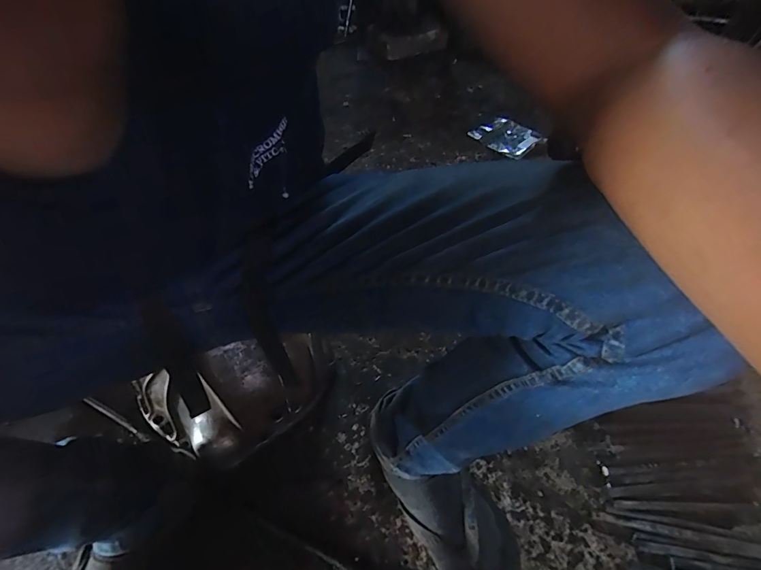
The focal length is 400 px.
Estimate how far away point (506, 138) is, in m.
1.222
